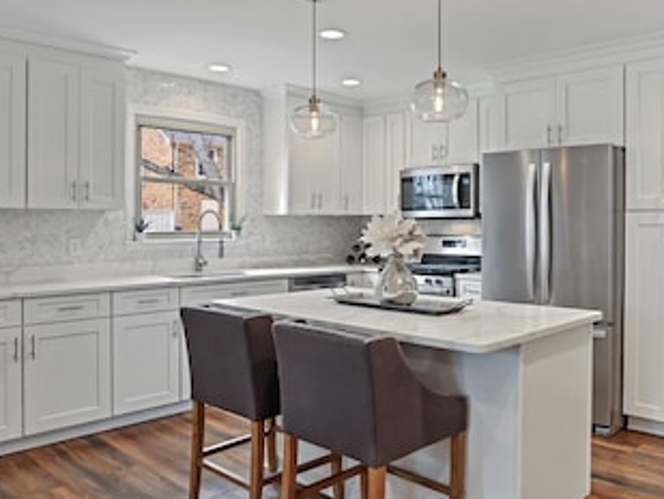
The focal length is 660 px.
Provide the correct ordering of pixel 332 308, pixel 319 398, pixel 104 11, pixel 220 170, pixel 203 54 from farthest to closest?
pixel 220 170
pixel 203 54
pixel 104 11
pixel 332 308
pixel 319 398

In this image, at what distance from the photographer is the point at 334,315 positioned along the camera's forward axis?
2853 mm

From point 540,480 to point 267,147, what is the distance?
12.6 ft

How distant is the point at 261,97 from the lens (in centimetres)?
564

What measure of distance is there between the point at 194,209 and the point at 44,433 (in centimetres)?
203

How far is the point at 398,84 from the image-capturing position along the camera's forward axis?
17.5 ft

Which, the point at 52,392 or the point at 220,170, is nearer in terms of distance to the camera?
the point at 52,392

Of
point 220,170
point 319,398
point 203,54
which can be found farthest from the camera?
point 220,170

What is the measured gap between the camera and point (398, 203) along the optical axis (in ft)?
18.8

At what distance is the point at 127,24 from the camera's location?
12.6 ft

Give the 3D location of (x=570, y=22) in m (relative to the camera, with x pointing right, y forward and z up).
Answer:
(1.34, 3.57, 1.27)

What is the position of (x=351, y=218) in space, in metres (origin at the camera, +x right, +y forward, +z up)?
(0.21, 6.46, 0.31)

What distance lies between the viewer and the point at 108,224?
4833 millimetres

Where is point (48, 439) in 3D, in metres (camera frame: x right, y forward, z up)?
(-1.64, 4.03, -1.11)

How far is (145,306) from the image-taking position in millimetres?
4358

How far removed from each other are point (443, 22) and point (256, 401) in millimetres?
2278

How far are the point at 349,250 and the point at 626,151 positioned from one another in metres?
3.04

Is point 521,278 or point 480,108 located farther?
point 480,108

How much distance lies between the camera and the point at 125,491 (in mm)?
3291

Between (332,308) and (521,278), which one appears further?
(521,278)

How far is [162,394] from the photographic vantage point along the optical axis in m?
4.46

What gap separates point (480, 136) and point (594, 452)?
258cm

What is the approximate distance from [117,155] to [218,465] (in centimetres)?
214
